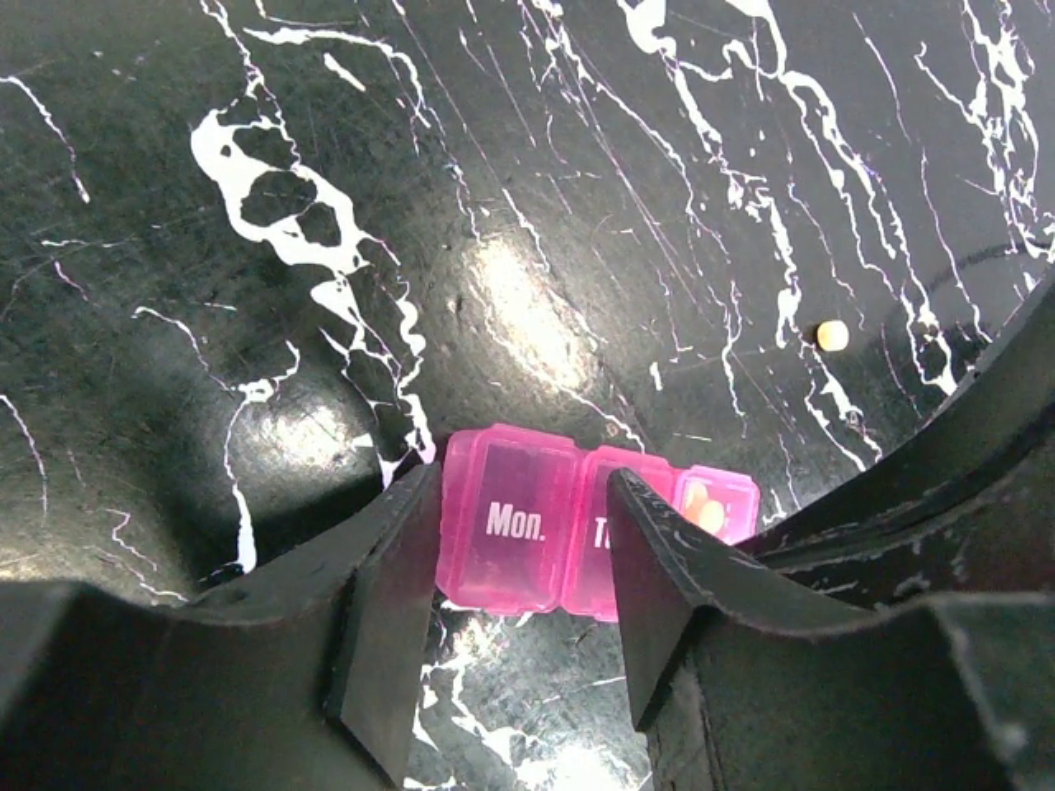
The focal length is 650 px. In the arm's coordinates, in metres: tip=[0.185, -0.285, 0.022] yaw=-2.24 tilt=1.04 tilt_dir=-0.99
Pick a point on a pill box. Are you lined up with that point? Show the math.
Pill box: at (525, 571)
Going straight down, the gripper lands at: (521, 484)
Offset right in the image ≈ -0.002 m
Offset up in the image ≈ -0.018 m
Image right, in the arm's axes = (cos(yaw), sin(yaw)) = (cos(-2.24), sin(-2.24)) = (-0.620, -0.784)
Image up, in the arm's axes = (-sin(yaw), cos(yaw)) = (0.784, -0.620)
Move = offset right × image right + offset up × image up = -0.002 × (-0.620, -0.784) + (-0.018) × (0.784, -0.620) = (-0.013, 0.013) m
New position = tip + move = (0.185, -0.285) + (-0.013, 0.013) = (0.172, -0.272) m
Length of the move = √((-0.013)² + 0.013²) = 0.018 m
Lined up (within 0.02 m)? 0.018 < 0.02, so yes
